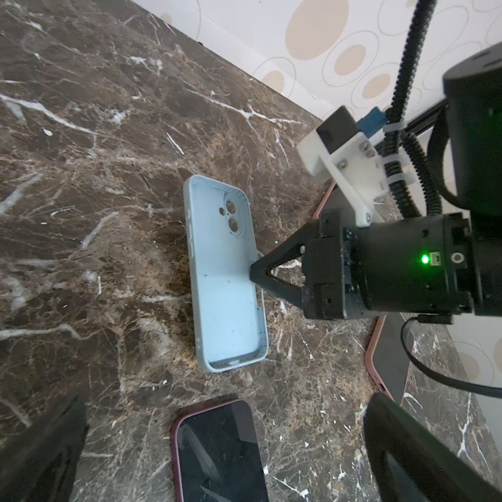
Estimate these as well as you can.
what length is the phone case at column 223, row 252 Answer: Around 15.2 cm long.
